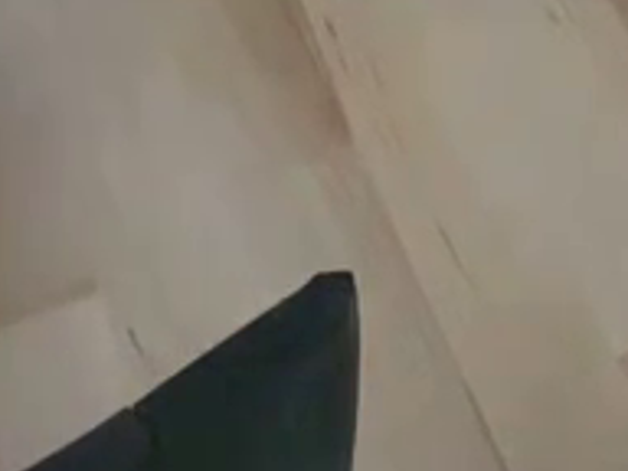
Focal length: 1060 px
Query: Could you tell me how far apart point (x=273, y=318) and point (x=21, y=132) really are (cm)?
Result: ~29.8 centimeters
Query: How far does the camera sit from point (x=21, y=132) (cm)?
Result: Looks like 37.5 centimeters.
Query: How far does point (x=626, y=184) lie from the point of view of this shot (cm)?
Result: Somewhere near 35.0 centimeters.
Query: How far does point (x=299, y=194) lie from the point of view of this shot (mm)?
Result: The camera is 358 millimeters from point (x=299, y=194).
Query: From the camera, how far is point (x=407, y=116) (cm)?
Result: Its depth is about 36.7 centimeters.
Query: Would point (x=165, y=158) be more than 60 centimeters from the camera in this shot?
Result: No
